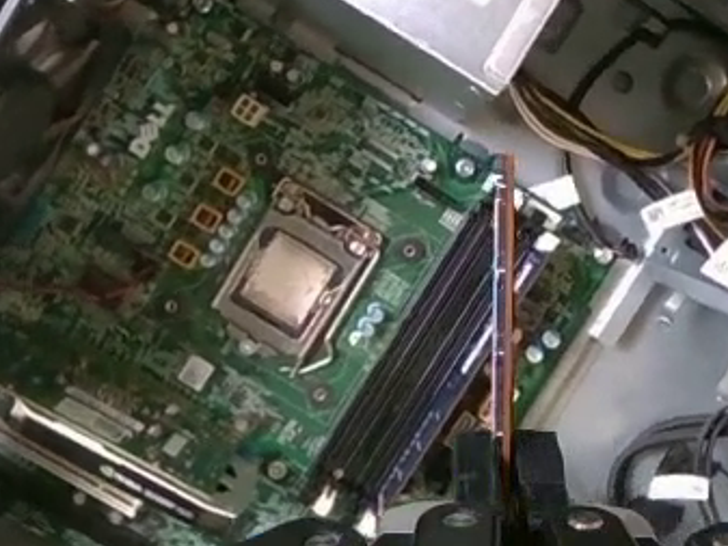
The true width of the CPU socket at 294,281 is 5.0 cm.
